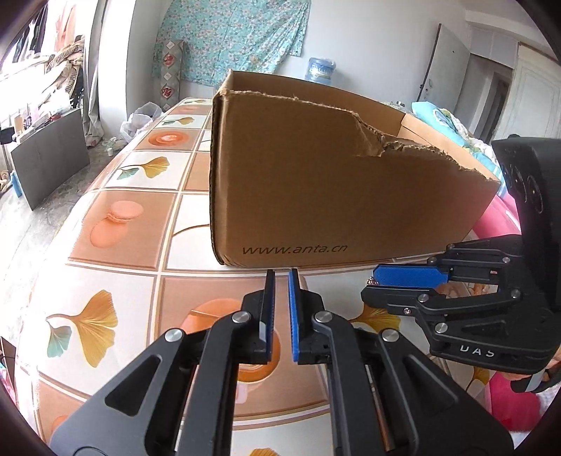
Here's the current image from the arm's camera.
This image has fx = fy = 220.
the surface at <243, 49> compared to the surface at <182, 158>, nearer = The surface at <182, 158>
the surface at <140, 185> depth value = 0.195 m
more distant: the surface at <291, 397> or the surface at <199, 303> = The surface at <199, 303>
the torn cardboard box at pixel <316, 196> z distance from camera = 0.111 m
